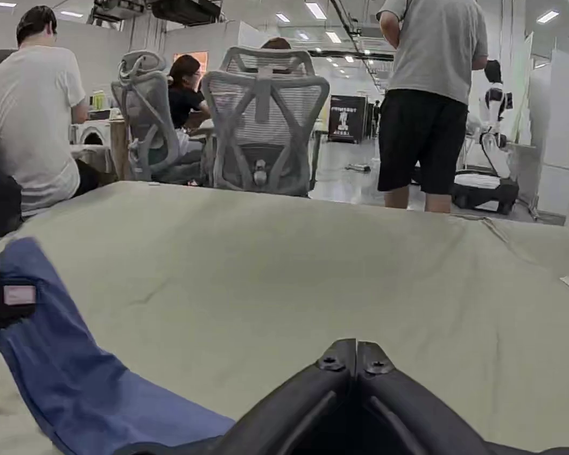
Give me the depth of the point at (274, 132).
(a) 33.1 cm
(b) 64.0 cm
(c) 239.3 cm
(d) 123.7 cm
d
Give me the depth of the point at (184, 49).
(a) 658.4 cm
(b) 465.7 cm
a
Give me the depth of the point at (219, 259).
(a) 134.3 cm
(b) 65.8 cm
b
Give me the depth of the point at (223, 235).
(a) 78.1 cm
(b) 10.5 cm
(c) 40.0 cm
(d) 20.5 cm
a
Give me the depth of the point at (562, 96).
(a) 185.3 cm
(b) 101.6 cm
a
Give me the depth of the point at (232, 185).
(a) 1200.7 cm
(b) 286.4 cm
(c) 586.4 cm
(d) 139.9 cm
d
